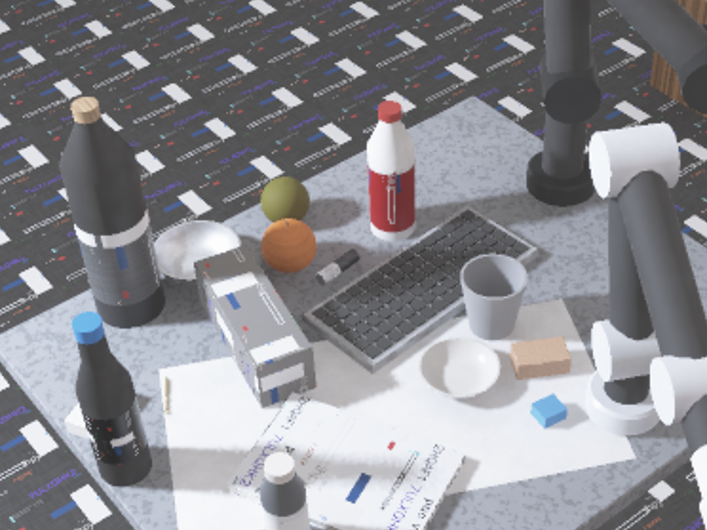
Question: Where along the depth axis is the bottle located at (392, 175), counting from the camera, in m? Just the number.
Answer: 1.62

Question: Find the distance between the point at (415, 308) and the camera. Measure in m. Just the number.
Answer: 1.57

Question: what is distance of the keyboard located at (411, 289) to the camera
Measure in m. Just the number.
Answer: 1.60

